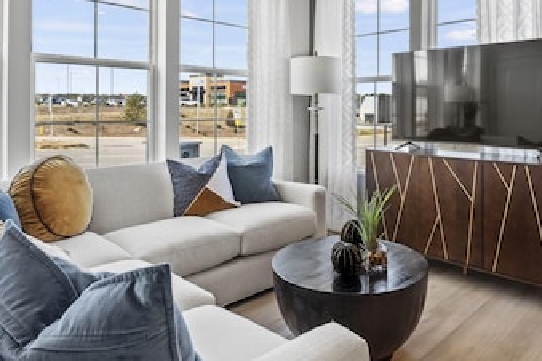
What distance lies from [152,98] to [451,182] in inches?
88.8

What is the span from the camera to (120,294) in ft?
2.74

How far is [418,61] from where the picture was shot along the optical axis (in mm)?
3139

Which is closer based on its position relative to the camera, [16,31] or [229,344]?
[229,344]

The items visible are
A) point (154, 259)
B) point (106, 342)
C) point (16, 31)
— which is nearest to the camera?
point (106, 342)

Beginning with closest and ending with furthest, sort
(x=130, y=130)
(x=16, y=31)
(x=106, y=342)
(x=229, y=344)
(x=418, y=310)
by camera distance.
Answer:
(x=106, y=342)
(x=229, y=344)
(x=418, y=310)
(x=16, y=31)
(x=130, y=130)

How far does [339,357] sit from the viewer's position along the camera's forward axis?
1060 mm

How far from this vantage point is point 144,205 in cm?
295

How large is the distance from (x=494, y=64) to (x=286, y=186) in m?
1.65

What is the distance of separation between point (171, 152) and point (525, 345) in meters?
2.58

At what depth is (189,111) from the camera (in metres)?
3.66

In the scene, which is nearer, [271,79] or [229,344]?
[229,344]

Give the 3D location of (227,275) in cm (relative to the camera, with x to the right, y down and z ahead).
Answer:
(-23, 52, 265)

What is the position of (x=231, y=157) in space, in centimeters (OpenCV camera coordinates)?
(-28, -18, 332)

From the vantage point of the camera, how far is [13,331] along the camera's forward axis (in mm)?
908

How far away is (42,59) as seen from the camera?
2941 millimetres

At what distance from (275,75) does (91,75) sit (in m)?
1.48

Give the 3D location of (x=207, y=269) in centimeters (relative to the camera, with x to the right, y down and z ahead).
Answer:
(-34, 47, 261)

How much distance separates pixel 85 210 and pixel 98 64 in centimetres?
117

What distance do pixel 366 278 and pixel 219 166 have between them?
4.91 ft

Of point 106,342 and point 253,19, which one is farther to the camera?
point 253,19

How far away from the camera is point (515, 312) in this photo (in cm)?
255

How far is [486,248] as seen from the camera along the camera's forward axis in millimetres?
2725
